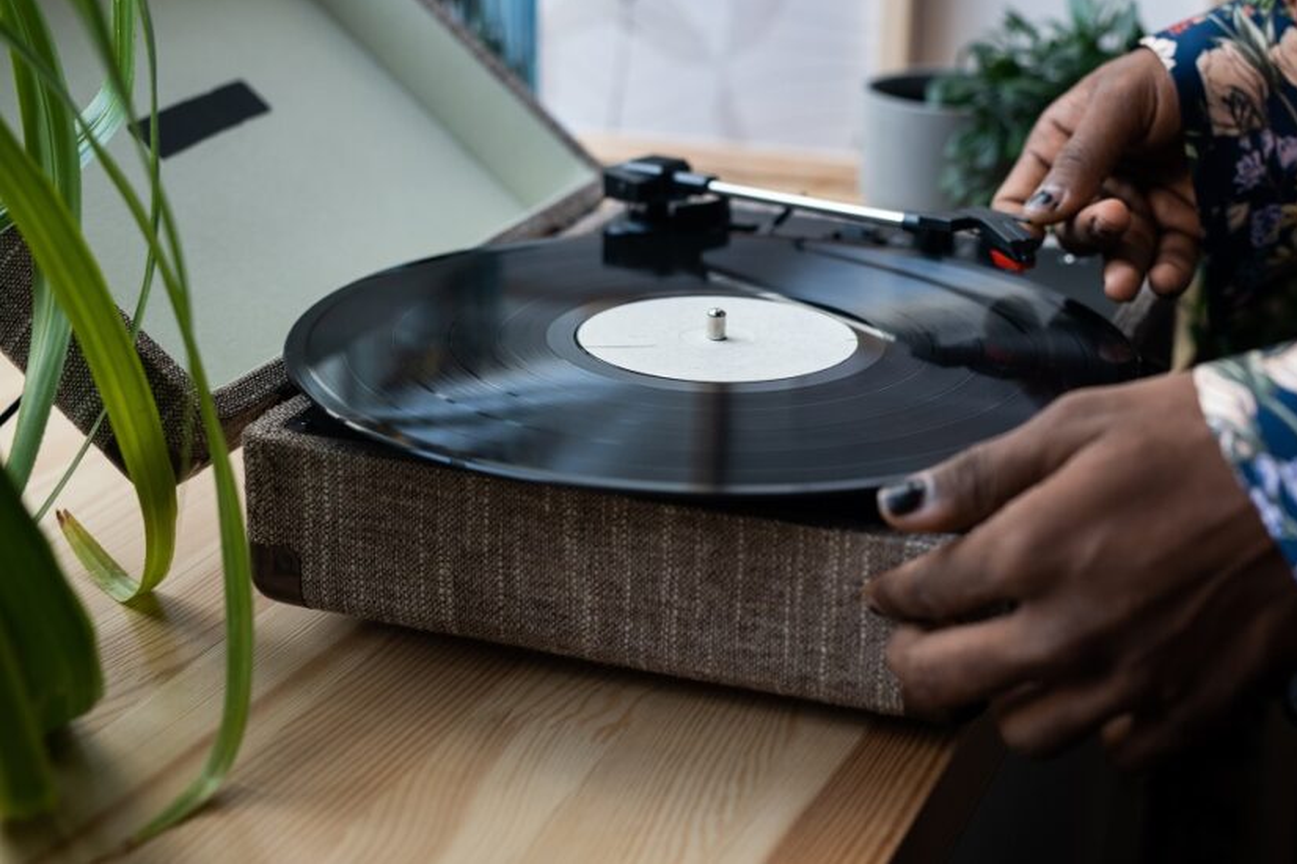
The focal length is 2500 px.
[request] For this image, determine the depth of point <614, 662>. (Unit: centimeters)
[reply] 78.5 cm
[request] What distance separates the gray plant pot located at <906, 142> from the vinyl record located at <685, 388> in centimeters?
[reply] 49.9 cm
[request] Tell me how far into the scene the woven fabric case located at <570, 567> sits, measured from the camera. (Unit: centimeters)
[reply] 77.4 cm
